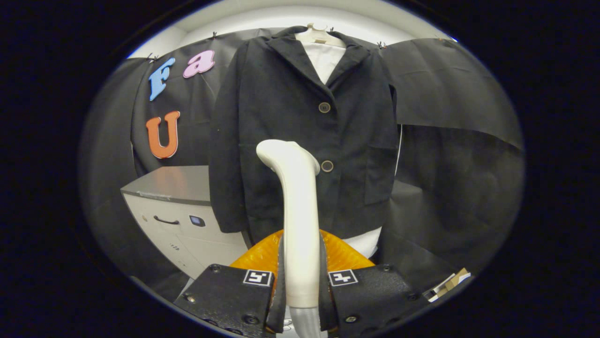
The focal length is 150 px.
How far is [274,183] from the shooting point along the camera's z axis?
0.267 meters

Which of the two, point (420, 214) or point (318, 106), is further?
point (420, 214)

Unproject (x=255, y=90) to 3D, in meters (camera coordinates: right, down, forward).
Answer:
(-0.094, -0.179, 0.242)

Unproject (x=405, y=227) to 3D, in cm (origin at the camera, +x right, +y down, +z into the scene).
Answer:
(65.8, 42.1, 75.2)

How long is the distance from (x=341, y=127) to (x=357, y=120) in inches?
1.71

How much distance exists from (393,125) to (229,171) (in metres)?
0.373

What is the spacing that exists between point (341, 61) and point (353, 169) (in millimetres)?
287

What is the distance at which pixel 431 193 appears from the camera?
23.78 inches

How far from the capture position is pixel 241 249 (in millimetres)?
333

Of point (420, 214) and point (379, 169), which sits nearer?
point (379, 169)

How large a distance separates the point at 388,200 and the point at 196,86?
1.027 metres

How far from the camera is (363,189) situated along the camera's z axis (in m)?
0.298

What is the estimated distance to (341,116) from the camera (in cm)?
27.4

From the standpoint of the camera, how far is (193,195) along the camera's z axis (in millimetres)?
287

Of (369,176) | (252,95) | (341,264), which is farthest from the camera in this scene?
(369,176)

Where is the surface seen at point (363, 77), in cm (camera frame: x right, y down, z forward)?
(14.1, -25.3, 26.7)

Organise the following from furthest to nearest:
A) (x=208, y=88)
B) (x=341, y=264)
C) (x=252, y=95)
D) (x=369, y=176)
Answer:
(x=208, y=88) → (x=369, y=176) → (x=252, y=95) → (x=341, y=264)

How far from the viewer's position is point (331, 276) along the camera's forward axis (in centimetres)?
6.1

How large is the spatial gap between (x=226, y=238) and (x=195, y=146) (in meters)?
0.609

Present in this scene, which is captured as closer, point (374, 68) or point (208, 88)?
point (374, 68)

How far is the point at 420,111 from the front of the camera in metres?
0.553

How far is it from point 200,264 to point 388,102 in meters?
0.866

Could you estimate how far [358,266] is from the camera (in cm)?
7.2
